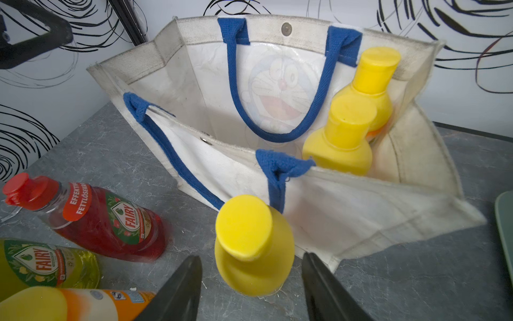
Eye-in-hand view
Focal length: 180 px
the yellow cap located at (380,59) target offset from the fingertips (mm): right: 98, up: 91, forward: 94
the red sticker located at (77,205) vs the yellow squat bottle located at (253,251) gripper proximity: yellow squat bottle
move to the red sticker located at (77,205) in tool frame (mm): left: 189, down: 40, forward: 88
